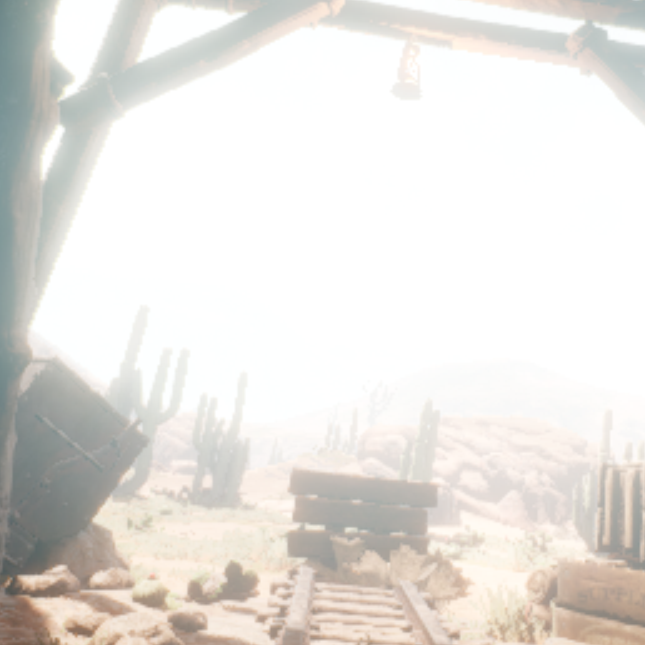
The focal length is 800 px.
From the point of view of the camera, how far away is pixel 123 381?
26.2 meters

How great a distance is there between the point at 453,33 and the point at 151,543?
32.4ft

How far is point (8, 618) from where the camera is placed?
3.86 metres

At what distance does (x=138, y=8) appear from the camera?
597 centimetres

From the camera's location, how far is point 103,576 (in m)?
5.45

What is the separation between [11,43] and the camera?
403 cm

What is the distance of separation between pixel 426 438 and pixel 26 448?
1718 cm

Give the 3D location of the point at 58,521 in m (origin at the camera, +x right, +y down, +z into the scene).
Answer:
(-1.71, 1.29, 6.08)

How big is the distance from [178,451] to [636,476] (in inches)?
2087

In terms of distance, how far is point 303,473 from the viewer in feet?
22.1

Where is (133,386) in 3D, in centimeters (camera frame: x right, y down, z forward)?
(-537, 170, 2582)

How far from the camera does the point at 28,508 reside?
5935 millimetres

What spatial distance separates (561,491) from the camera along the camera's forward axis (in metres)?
32.5

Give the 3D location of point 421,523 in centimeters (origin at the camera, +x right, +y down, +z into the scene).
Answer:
(84, 157, 665)

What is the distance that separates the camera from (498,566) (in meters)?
15.2
